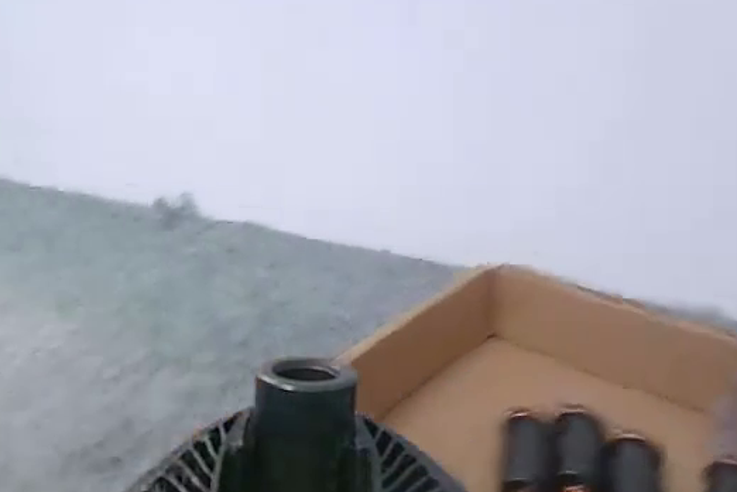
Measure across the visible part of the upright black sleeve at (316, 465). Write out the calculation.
Physical size ≈ 2.1 cm
Edges: (247, 465), (360, 465)
Size in pixels = 360 − 247 = 113 px
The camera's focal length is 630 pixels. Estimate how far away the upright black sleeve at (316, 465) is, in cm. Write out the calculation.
Depth = focal length × physical size ÷ size in pixels = 630 × 2.1 ÷ 113 = 11.7 cm
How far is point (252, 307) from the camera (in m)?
0.357
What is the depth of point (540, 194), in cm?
37.0
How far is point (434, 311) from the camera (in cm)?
28.0
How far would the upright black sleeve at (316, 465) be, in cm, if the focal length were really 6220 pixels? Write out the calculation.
Depth = focal length × physical size ÷ size in pixels = 6220 × 2.1 ÷ 113 = 115.6 cm
